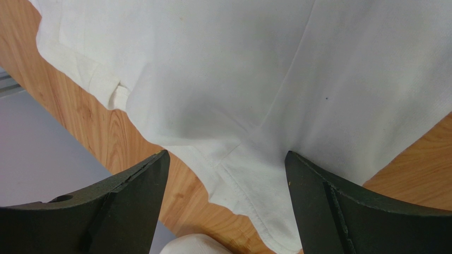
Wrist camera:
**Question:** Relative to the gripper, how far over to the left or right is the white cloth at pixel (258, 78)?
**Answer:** 0.018 metres right

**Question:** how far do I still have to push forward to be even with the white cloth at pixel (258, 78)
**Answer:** 0.030 metres

